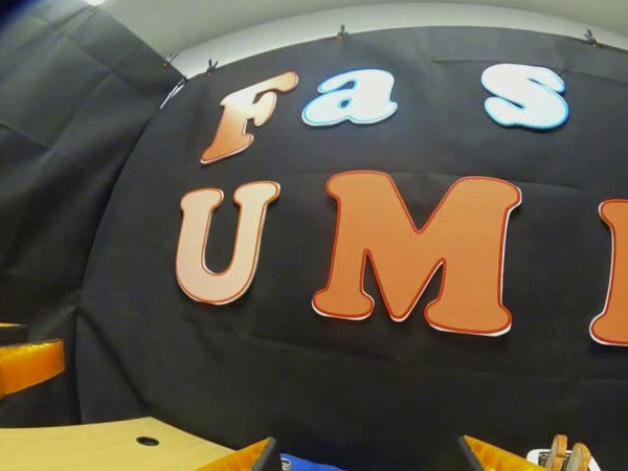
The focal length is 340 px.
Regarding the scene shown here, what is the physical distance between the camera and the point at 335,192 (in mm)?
660

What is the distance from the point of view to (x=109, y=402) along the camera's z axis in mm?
688

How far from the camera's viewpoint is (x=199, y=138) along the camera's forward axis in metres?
0.91

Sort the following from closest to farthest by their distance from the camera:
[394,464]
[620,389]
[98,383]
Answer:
1. [620,389]
2. [394,464]
3. [98,383]

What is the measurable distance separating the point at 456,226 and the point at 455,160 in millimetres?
162

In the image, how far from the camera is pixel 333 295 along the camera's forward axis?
58.7 cm

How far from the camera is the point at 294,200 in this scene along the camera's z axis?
69.5 centimetres

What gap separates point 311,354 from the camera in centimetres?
57.9

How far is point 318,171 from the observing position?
70.4 cm

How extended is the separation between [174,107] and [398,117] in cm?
81.8

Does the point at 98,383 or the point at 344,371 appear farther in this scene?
the point at 98,383

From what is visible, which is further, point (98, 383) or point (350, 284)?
point (98, 383)

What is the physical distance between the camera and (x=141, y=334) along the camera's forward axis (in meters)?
0.75

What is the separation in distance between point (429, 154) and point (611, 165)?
380 millimetres

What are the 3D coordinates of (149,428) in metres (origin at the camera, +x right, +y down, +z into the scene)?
(-0.402, 0.460, 0.574)

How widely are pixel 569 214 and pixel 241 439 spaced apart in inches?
32.94

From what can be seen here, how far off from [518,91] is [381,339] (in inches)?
27.45

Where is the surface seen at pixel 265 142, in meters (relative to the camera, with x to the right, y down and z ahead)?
(-0.126, -0.264, 0.805)

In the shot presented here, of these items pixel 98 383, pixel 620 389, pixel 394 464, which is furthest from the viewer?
pixel 98 383

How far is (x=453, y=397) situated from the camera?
1.521ft

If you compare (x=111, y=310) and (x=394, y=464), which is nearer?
(x=394, y=464)

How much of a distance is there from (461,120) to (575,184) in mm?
279

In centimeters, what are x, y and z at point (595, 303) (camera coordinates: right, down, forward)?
(45.9, 10.2, 39.7)
